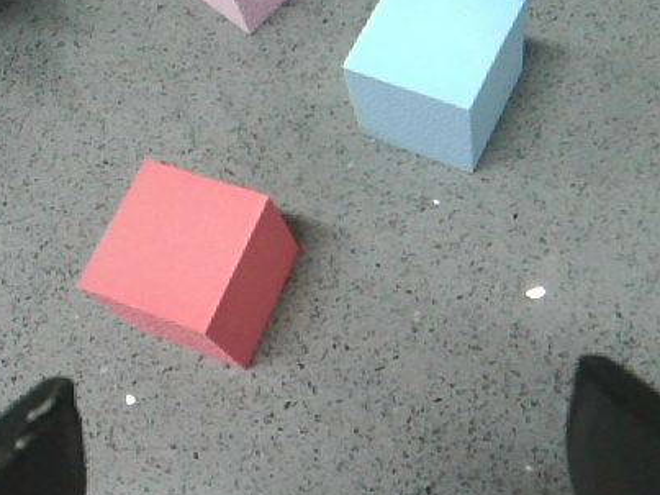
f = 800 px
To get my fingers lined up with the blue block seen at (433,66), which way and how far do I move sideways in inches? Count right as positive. 1.7
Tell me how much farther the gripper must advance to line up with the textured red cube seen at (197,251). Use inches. 7.7
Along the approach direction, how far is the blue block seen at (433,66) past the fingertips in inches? 9.3
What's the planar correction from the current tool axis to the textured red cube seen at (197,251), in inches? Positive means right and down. (-2.1, 2.3)
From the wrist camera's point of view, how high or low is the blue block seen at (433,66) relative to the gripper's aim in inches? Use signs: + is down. -0.3
